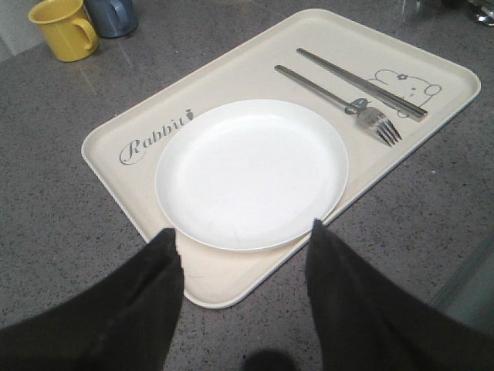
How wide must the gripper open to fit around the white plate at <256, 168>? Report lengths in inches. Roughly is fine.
Around 7 inches
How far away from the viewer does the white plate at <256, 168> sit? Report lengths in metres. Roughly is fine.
Around 0.38 metres
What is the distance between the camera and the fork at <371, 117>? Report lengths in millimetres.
Around 382 millimetres
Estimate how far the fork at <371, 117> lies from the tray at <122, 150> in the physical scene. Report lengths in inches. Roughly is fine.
Around 11 inches
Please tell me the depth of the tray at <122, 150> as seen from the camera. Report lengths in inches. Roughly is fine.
Around 17 inches
